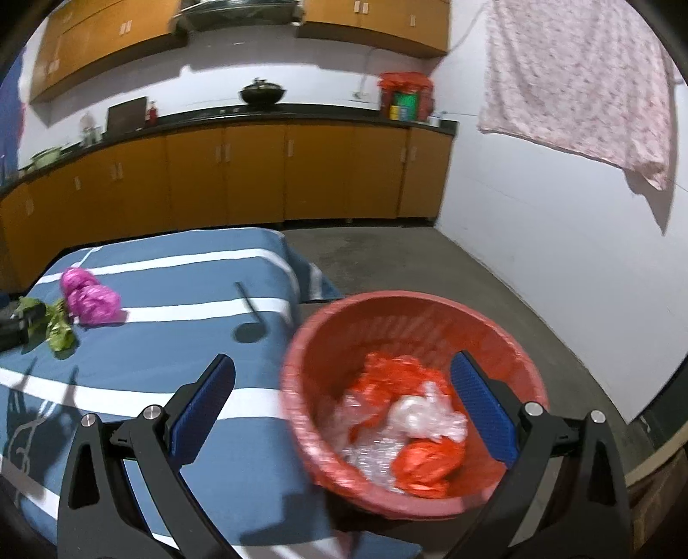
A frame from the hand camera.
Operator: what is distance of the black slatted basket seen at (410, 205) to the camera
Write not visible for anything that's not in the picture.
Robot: not visible
Operator: Please report the distance between the lens and the red basket seen at (516, 348). Write not visible for anything that's not in the picture.
Robot: 0.27 metres
Operator: How far is the point at (388, 228) from where the picture was taken?
Robot: 1.90 metres
